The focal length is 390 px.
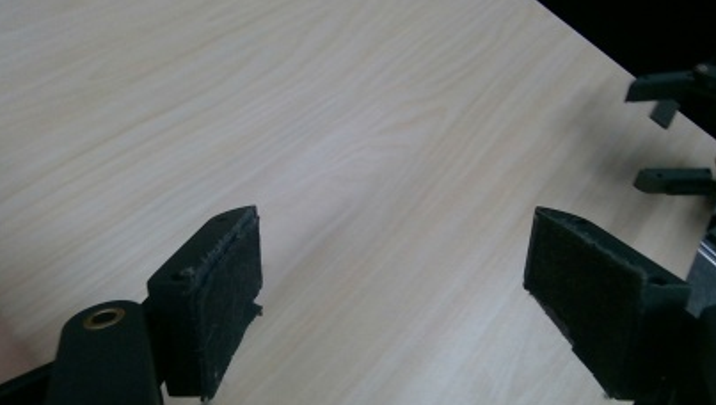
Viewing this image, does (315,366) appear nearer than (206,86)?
Yes

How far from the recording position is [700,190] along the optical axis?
0.27m

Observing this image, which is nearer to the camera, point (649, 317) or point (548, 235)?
point (649, 317)

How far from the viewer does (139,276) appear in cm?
22.5

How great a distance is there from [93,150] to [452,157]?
0.26 m

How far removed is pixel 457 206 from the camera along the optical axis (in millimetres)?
295

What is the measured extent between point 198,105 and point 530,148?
0.28 meters

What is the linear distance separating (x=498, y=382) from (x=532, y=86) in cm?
28.0

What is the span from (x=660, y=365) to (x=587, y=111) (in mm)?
378

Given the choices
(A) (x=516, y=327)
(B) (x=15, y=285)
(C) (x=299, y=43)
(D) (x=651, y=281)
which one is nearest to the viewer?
(D) (x=651, y=281)

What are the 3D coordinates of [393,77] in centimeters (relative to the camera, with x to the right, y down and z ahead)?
(3.2, -11.1, 34.4)

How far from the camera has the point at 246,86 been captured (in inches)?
11.93

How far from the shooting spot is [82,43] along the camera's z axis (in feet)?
0.94

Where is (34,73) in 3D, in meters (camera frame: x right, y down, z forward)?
(-0.223, -0.089, 0.267)

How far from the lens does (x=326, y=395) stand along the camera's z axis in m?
0.22

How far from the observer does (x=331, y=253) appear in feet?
0.84

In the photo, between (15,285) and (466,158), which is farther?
(466,158)

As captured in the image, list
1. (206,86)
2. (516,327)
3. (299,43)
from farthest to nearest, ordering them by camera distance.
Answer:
(299,43) → (206,86) → (516,327)

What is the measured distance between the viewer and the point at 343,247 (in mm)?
260

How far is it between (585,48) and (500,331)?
0.35m

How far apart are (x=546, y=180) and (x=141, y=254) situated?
0.31 metres

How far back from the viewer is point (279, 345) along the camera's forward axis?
224 mm

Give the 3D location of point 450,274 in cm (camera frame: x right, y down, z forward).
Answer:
(6.5, 5.0, 26.9)
